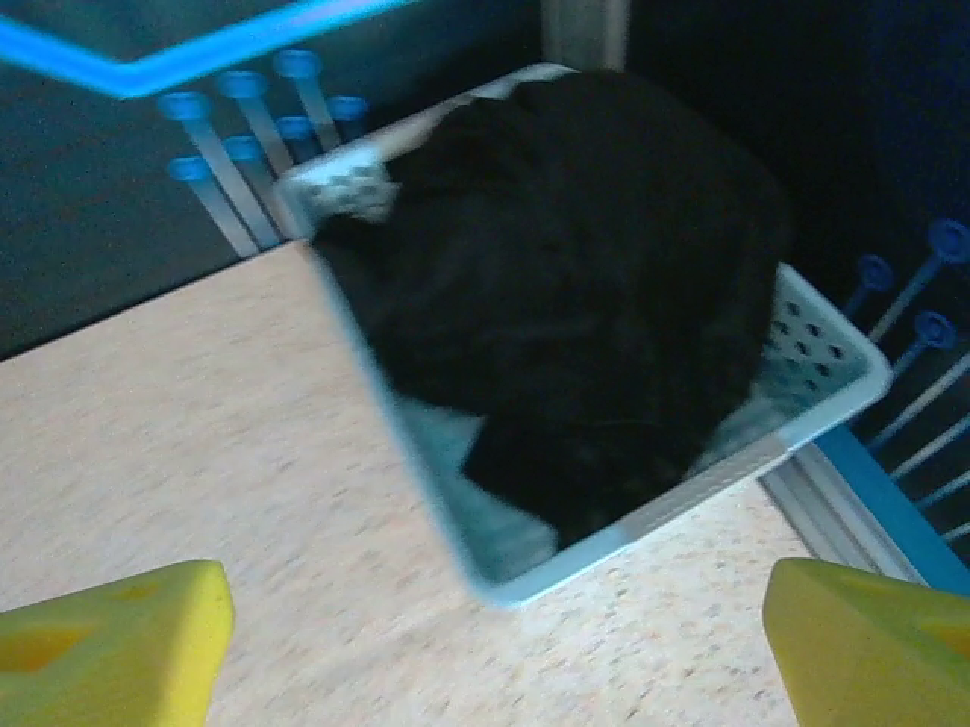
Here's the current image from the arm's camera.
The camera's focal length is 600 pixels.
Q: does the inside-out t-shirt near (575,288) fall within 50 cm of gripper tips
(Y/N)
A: Y
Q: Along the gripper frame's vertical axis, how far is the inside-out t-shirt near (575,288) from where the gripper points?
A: down by 2.9 cm
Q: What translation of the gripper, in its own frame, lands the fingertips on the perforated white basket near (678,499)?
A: right by 7.6 cm, down by 8.3 cm, forward by 12.7 cm
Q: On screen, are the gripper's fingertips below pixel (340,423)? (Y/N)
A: Y
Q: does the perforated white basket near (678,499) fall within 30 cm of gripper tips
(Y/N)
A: Y
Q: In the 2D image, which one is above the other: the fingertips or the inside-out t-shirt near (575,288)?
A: the inside-out t-shirt near (575,288)
